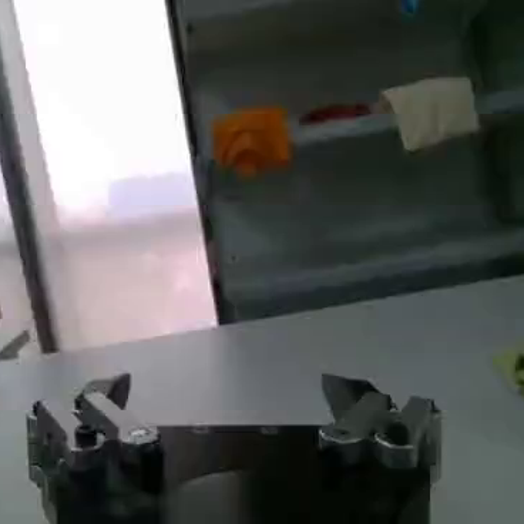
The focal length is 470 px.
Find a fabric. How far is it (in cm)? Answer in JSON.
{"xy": [432, 104], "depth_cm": 113.4}
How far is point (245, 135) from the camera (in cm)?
113.3
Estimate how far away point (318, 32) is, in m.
1.413
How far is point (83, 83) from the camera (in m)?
1.708
